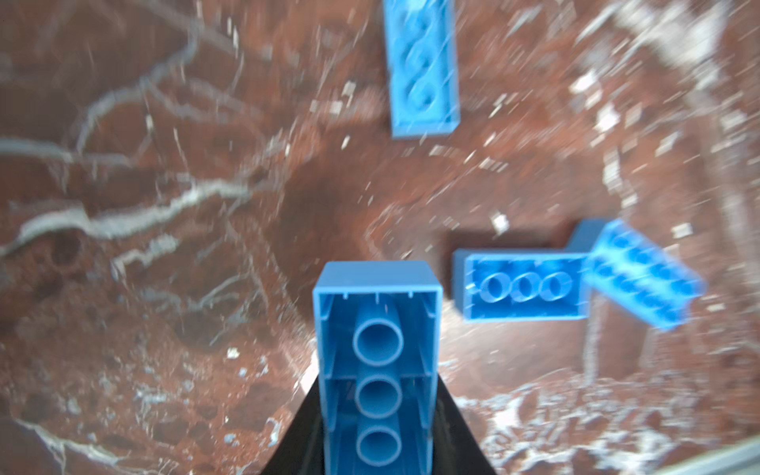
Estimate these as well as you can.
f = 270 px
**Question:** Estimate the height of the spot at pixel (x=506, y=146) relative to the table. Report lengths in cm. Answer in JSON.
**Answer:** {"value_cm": 0.0}

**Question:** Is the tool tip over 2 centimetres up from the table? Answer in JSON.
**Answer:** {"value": true}

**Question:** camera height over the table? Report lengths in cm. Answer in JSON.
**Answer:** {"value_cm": 14.8}

